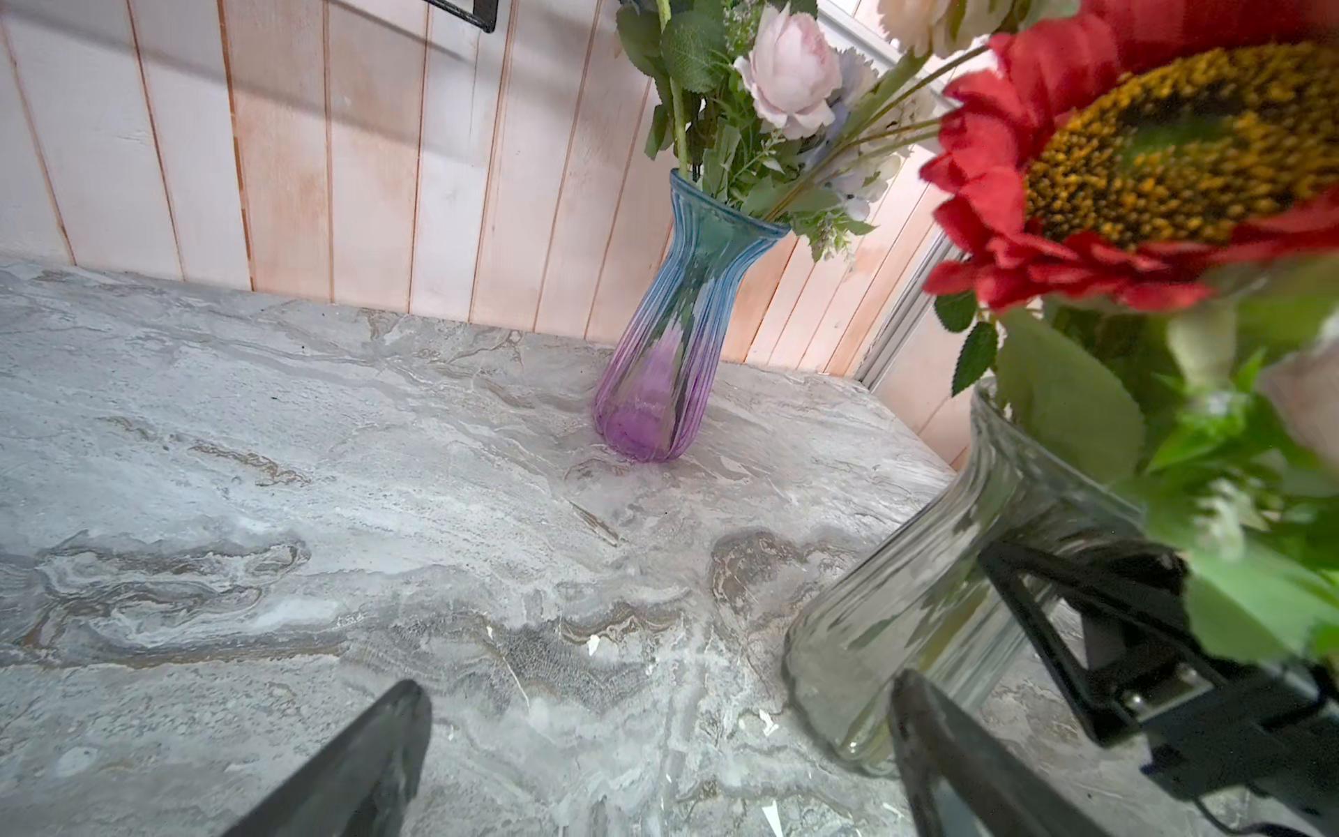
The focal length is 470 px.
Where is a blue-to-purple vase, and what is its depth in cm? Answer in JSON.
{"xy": [667, 325], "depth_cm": 38.3}
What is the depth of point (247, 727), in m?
0.20
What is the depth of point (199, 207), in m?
0.41
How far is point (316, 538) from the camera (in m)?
0.28
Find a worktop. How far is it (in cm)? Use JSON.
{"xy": [289, 472], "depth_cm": 30.2}
